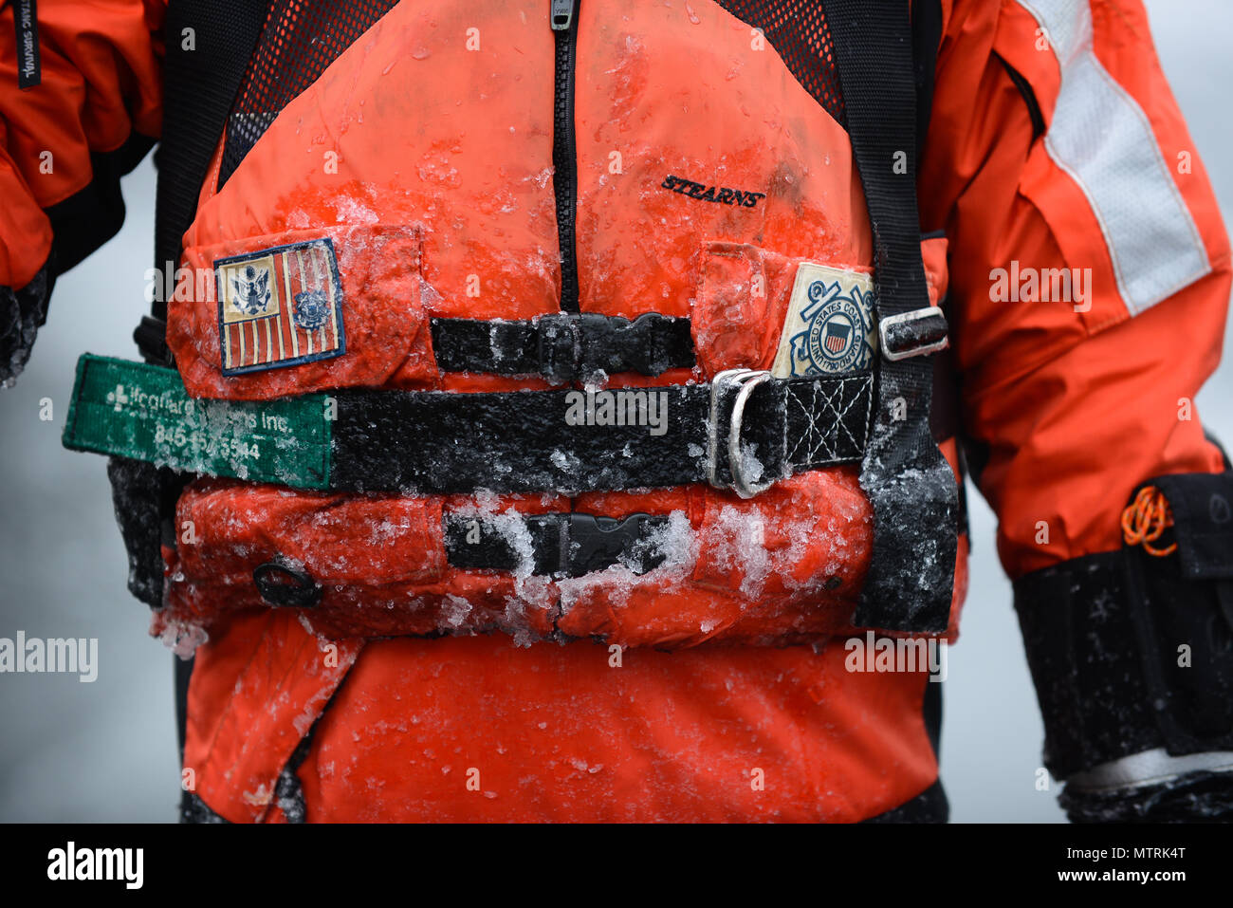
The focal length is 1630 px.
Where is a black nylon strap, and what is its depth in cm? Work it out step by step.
Location: (588, 435)
Opposite edges: (333, 447), (866, 424)
Apparent size = √((866 - 333)² + (447 - 424)²) = 533 px
Real size ≈ 27.0 cm
Distance from the camera = focal length · real size / apparent size = 1630 · 27.0 / 533 = 82.6 cm
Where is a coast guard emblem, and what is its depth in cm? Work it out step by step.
Location: (280, 307)
Opposite edges: (222, 353), (337, 261)
Apparent size = √((337 - 222)² + (353 - 261)²) = 147 px
Real size ≈ 7.5 cm
Distance from the camera = focal length · real size / apparent size = 1630 · 7.5 / 147 = 83.2 cm
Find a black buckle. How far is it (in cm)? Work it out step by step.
Location: (554, 543)
Opposite edges: (445, 543), (665, 555)
Apparent size = √((665 - 445)² + (555 - 543)²) = 220 px
Real size ≈ 11.1 cm
Distance from the camera = focal length · real size / apparent size = 1630 · 11.1 / 220 = 82.2 cm
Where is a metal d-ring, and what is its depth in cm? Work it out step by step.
Location: (735, 438)
Opposite edges: (741, 496), (746, 375)
Apparent size = √((746 - 741)² + (496 - 375)²) = 121 px
Real size ≈ 6.1 cm
Distance from the camera = focal length · real size / apparent size = 1630 · 6.1 / 121 = 82.2 cm
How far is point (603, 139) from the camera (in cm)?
82.4
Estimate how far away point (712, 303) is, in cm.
82.7
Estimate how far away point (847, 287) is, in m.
0.871
